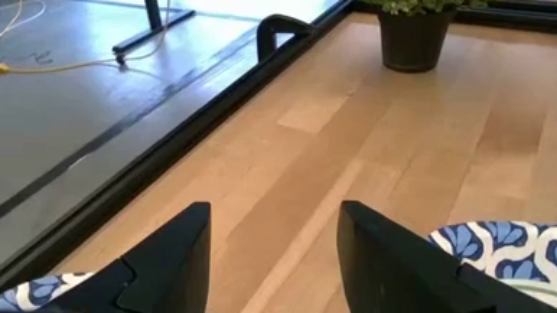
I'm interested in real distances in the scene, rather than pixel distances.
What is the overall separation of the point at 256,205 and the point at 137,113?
198.1cm

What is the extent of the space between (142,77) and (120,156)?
0.777m

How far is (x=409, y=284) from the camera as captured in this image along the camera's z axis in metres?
0.074

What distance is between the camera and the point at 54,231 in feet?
1.147

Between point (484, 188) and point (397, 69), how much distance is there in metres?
0.223

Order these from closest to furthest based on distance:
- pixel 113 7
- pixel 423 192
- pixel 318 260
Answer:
pixel 318 260 < pixel 423 192 < pixel 113 7

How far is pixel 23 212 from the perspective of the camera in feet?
5.486

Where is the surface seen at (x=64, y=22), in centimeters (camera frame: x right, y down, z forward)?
(-162.9, -102.0, 337.3)

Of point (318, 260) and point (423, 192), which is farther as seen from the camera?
point (423, 192)

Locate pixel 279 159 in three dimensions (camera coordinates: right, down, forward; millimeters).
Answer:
(0, 2, 443)

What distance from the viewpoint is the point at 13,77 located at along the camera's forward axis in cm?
265.4

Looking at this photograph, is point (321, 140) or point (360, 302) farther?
point (321, 140)

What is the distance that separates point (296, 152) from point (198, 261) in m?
0.365

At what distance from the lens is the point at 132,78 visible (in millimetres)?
2559

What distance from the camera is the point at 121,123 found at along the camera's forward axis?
216.6 cm

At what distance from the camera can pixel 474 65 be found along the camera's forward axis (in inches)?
22.82

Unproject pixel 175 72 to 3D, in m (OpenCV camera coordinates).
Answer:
(-0.586, -0.473, 2.586)

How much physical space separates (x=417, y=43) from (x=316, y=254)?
0.306m

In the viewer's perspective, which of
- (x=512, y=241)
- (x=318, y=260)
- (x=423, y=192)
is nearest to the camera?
(x=512, y=241)

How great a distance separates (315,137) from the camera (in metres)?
0.470

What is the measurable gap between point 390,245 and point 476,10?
69.3 centimetres

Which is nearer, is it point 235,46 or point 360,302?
point 360,302

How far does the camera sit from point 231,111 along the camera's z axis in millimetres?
515
